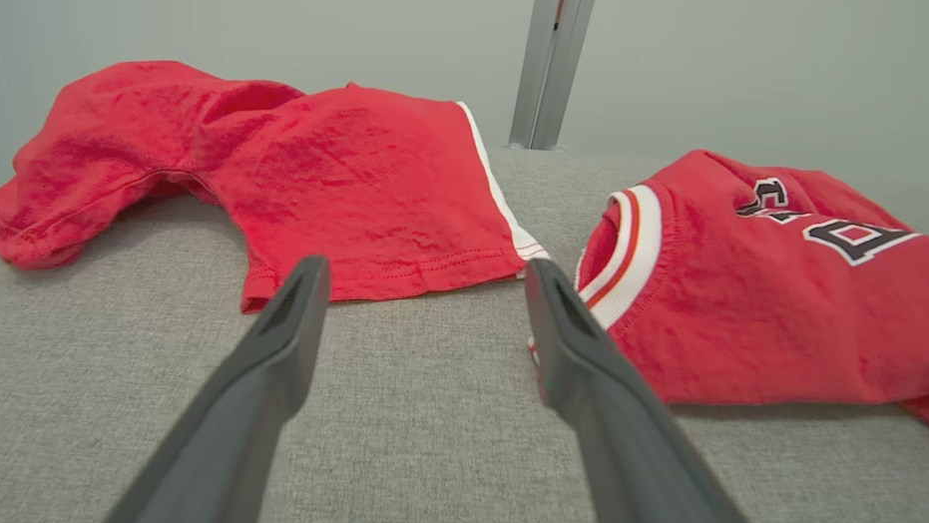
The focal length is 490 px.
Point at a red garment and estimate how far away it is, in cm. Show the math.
Pixel: (343, 171)
Endpoints: (14, 162), (517, 224)
Apparent span = sqrt((517 - 14)^2 + (224 - 162)^2) = 507 px
True span ≈ 28.4 cm
Distance from the camera = focal length * true span / apparent span = 490 * 28.4 / 507 = 27.4 cm
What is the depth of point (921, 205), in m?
0.383
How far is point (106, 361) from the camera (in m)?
0.209
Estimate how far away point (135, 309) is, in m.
0.233
